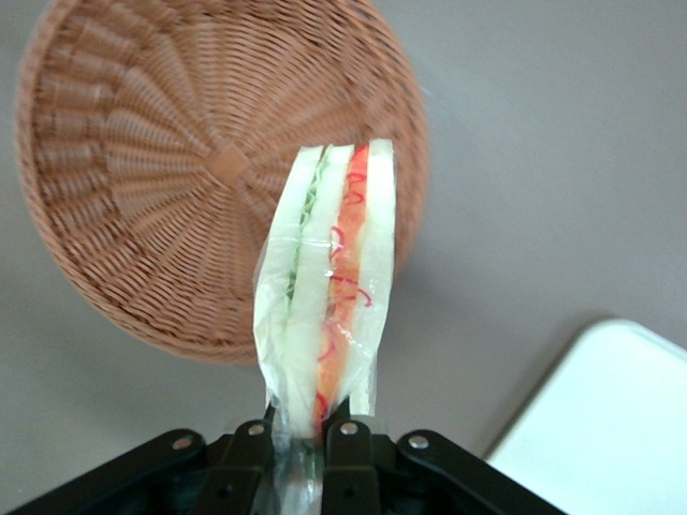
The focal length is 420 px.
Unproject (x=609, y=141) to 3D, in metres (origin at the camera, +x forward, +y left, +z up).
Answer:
(0.310, -0.197, 0.092)

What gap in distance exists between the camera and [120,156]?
335 millimetres

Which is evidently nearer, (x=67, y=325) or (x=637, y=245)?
(x=637, y=245)

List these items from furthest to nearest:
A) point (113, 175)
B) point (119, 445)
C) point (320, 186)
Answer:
point (119, 445) → point (113, 175) → point (320, 186)

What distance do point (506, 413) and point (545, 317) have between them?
94 millimetres

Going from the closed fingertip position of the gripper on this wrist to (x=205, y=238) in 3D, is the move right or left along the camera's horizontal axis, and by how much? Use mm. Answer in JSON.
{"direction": "left", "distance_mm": 103}

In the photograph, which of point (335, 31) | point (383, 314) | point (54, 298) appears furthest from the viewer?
point (54, 298)

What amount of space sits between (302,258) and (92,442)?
391 mm

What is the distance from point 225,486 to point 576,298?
1.086ft

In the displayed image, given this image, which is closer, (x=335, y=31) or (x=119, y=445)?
(x=335, y=31)

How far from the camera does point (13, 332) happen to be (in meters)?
0.39

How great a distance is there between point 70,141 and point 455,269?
1.041 feet

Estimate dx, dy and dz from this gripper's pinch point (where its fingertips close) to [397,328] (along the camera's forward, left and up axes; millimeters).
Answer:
(195, -56, -4)

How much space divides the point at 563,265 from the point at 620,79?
141 mm

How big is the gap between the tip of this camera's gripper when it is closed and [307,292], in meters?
0.04

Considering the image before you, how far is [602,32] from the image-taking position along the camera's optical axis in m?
0.29

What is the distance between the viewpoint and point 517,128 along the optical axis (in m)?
0.31

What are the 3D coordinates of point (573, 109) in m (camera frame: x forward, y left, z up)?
(0.307, -0.169, 0.114)

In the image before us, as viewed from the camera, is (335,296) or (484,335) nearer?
(335,296)

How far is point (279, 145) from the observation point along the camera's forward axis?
1.044 ft

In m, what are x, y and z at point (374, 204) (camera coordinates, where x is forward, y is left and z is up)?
(0.177, -0.012, 0.025)

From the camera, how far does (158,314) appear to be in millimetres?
330

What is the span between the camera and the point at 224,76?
31.2cm

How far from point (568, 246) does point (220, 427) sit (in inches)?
13.76

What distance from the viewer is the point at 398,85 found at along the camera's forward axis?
258 millimetres

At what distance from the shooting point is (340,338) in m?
0.14

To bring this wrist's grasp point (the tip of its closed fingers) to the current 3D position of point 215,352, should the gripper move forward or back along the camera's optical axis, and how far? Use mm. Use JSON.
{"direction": "forward", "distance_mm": 150}
